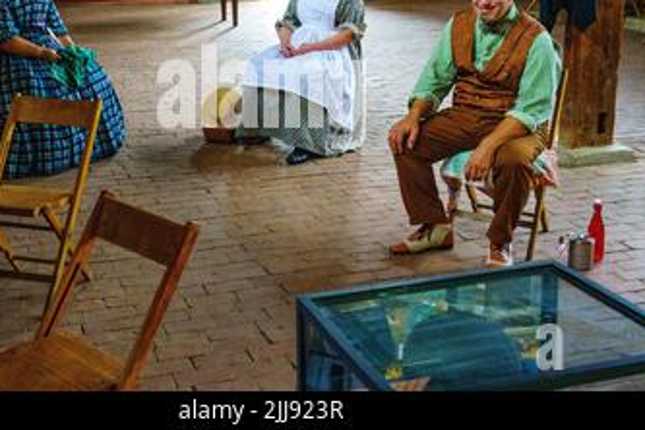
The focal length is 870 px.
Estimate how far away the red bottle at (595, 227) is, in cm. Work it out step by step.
Edges: (596, 199), (596, 264)
True size ≈ 31.4 cm
Size in the image = 264 − 199 = 65 px
Distance = focal length × true size ÷ size in the image = 870 × 31.4 ÷ 65 = 420.3 cm
